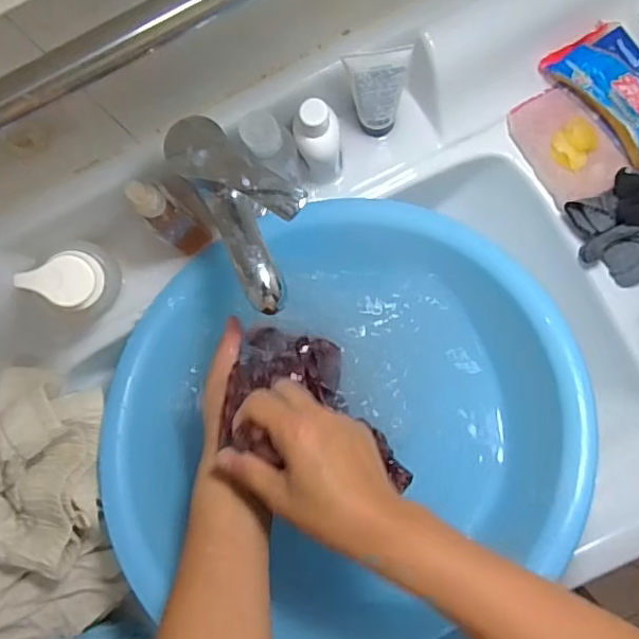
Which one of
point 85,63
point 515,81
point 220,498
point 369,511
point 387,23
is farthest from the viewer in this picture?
point 515,81

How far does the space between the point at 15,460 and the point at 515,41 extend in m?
0.542

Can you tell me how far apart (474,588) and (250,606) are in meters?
0.142

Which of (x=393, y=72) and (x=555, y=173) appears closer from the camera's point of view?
(x=393, y=72)

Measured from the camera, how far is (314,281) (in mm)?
559

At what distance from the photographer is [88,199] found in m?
0.512

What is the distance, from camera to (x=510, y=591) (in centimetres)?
33.0

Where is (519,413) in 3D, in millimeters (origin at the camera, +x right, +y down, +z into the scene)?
(172, 80, 521)

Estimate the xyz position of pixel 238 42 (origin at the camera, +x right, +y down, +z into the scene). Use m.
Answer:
(-0.065, -0.223, 0.469)

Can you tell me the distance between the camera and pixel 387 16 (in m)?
0.475

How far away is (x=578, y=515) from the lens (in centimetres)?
39.8

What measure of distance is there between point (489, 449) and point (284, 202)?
29.3 cm

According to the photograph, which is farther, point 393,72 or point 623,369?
point 623,369

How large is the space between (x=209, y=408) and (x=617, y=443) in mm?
358

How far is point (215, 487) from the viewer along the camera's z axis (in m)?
0.430

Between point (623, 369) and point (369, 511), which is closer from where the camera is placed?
point (369, 511)

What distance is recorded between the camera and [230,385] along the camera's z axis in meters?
0.472

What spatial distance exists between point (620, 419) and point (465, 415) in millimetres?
138

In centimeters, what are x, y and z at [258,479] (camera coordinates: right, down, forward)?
(-4.1, 10.5, 40.2)

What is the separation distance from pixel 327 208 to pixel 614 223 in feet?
0.794

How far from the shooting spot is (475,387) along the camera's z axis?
538 mm

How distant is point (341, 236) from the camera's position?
0.551 m

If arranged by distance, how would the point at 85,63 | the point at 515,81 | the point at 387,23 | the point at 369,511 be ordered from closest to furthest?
the point at 85,63 < the point at 369,511 < the point at 387,23 < the point at 515,81
